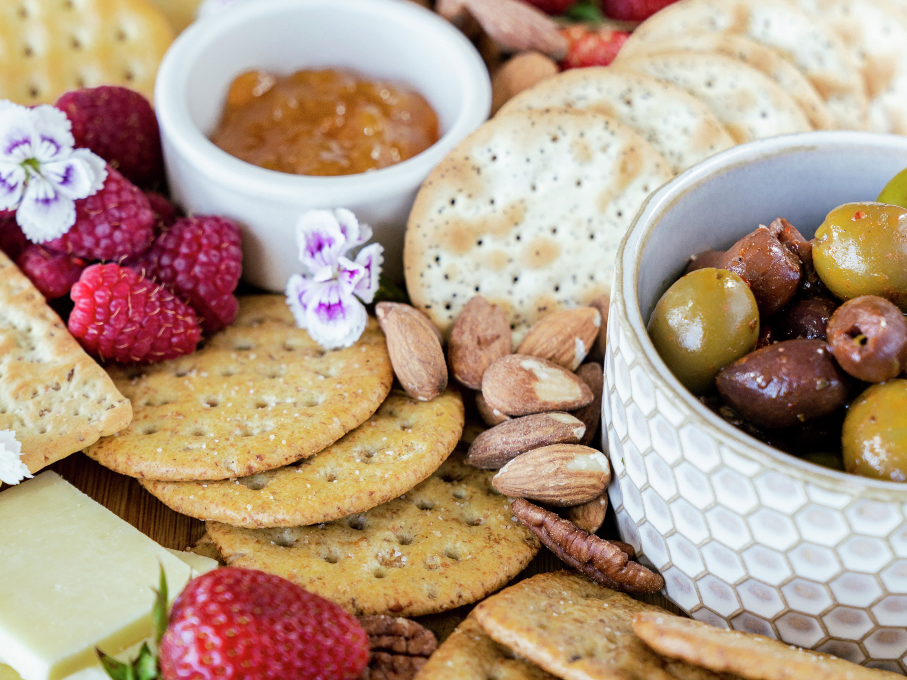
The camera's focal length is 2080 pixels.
Q: narrower than 10 cm, the small white bowl @ (299, 49)?
A: Yes.
Q: So how far is the round water cracker @ (399, 547) from the small white bowl @ (299, 49)? Round it.
A: Roughly 11 cm.
Q: Of the small white bowl @ (299, 49) and the round water cracker @ (399, 547), which sits deeper in the scene?
A: The small white bowl.
